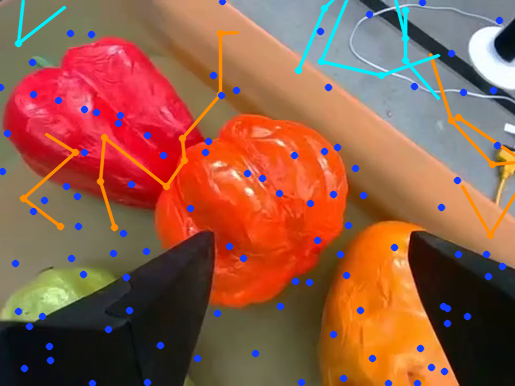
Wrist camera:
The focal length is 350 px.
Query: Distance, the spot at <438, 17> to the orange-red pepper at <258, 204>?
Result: In the real scene, the spot at <438, 17> and the orange-red pepper at <258, 204> are separated by 163.7 cm, point to point.
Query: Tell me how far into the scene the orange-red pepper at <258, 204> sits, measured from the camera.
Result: The orange-red pepper at <258, 204> is at a depth of 11.6 cm.
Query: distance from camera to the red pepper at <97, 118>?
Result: The camera is separated from the red pepper at <97, 118> by 13.7 cm.
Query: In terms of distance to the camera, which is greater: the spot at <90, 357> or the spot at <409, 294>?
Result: Given the spot at <90, 357> and the spot at <409, 294>, the farther one from the lens is the spot at <409, 294>.
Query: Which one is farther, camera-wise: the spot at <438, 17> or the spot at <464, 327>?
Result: In this photo, of the spot at <438, 17> and the spot at <464, 327>, the more distant one is the spot at <438, 17>.
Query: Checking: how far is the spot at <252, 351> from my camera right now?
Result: By my estimate, the spot at <252, 351> is 17.0 cm from the camera.
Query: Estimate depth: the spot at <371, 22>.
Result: Along the camera's viewing axis, the spot at <371, 22> is 133.4 cm out.
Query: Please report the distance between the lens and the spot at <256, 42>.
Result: The spot at <256, 42> sits 16.5 cm from the camera.
